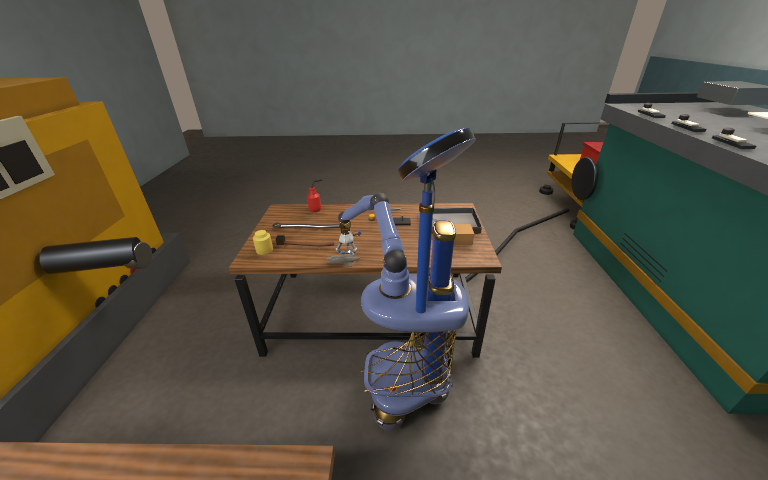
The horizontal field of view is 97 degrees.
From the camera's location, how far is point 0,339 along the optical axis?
1.859 metres

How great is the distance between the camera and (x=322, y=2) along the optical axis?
617.8 centimetres

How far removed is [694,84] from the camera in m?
4.547

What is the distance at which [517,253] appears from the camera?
3.547 metres

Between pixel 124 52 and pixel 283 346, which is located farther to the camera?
pixel 124 52

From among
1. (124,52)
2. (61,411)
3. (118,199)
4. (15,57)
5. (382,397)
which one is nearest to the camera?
(382,397)

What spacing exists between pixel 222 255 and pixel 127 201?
1045 millimetres

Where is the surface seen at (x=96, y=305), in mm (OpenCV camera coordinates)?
(-2085, 475, 2457)

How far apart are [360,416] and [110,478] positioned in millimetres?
1383

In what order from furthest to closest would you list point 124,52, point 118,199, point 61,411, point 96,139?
point 124,52 > point 118,199 > point 96,139 > point 61,411

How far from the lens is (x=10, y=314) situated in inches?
75.12

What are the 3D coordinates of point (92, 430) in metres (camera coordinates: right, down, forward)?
(-1.770, 1.157, 2.057)

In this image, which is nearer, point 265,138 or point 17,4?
point 17,4

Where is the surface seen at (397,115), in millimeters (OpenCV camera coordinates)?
(288, -2653, 7218)

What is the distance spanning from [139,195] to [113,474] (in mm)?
2565

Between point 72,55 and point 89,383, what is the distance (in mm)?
4089

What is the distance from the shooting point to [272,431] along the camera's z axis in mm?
2033

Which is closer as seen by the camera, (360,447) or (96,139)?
(360,447)

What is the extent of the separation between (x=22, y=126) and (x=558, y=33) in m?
7.660

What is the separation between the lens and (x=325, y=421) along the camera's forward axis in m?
2.079

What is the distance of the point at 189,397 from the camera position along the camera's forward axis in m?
2.229

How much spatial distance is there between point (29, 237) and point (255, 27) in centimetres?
595.6

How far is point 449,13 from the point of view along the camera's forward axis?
6.231m
